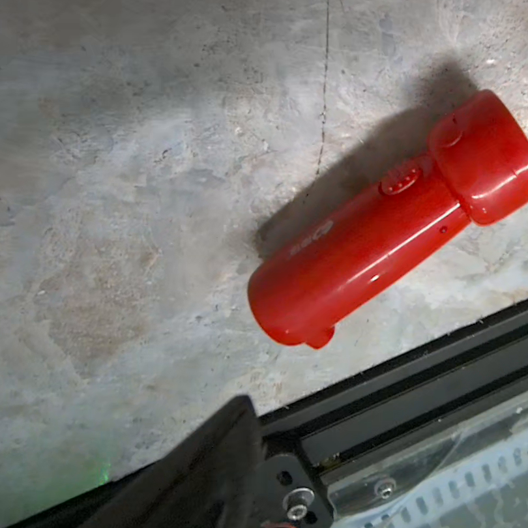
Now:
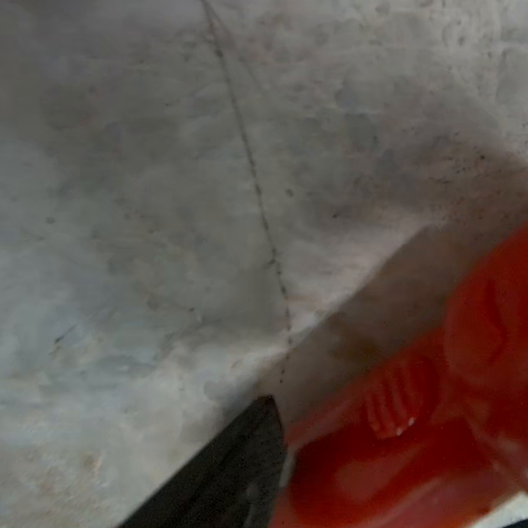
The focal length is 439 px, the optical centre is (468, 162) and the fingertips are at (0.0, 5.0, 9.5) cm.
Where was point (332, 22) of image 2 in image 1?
out of view
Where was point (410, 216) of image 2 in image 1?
[404, 97]
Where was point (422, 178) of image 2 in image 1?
[414, 76]
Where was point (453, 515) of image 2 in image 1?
[424, 242]
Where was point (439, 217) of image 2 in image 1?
[419, 101]
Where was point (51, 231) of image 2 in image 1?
[194, 72]
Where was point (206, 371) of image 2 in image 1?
[257, 189]
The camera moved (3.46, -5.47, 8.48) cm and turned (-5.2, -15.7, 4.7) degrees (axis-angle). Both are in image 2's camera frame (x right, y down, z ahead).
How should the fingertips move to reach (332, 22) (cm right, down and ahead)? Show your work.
Match in image 1: out of view, so can't triangulate
Estimated depth ≈ 8.2 cm
Right of the camera = (x - centre x) × depth / focal length = (332 - 468) × 8.2 / 439 = -2.5 cm
Down from the camera = (y - centre y) × depth / focal length = (22 - 162) × 8.2 / 439 = -2.6 cm
From the fingertips = (right, down, depth) - fingertips = (-2.5, -2.6, 8.2) - (0.0, 5.0, 9.5) = (-2.5, -7.6, -1.3) cm
Is that point where the fingertips would close? no
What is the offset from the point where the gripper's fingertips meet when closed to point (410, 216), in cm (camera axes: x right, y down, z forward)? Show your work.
Match in image 1: (404, 97)
Lens distortion: small, but non-square pixels can throw off triangulation
Estimated depth ≈ 10.1 cm
Right of the camera = (x - centre x) × depth / focal length = (410 - 468) × 10.1 / 439 = -1.3 cm
Down from the camera = (y - centre y) × depth / focal length = (216 - 162) × 10.1 / 439 = 1.2 cm
From the fingertips = (right, down, depth) - fingertips = (-1.3, 1.2, 10.1) - (0.0, 5.0, 9.5) = (-1.3, -3.8, 0.6) cm
Is that point where the fingertips would close? no
